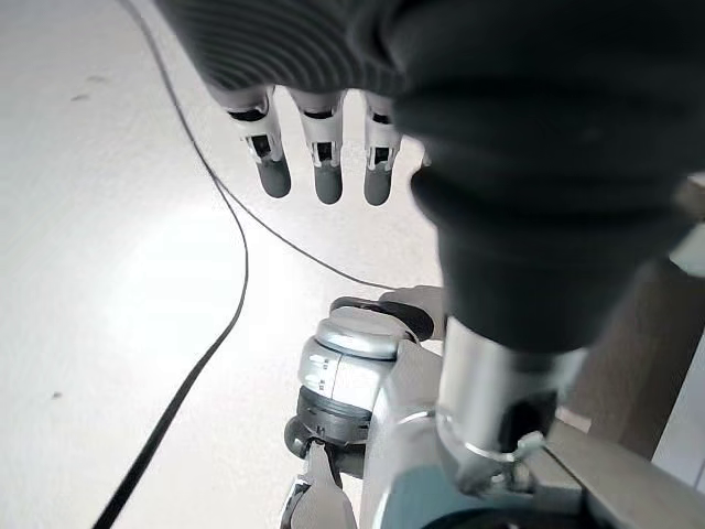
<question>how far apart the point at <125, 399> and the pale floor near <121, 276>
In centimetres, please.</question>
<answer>22.6</answer>
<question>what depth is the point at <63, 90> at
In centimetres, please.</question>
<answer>60.0</answer>
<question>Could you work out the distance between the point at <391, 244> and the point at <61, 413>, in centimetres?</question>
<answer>70.0</answer>
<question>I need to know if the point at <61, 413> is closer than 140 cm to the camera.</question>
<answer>Yes.</answer>
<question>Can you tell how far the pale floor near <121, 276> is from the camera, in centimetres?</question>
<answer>61.3</answer>
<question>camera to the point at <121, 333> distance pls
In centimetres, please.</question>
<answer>61.4</answer>
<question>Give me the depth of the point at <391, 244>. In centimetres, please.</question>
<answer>66.4</answer>
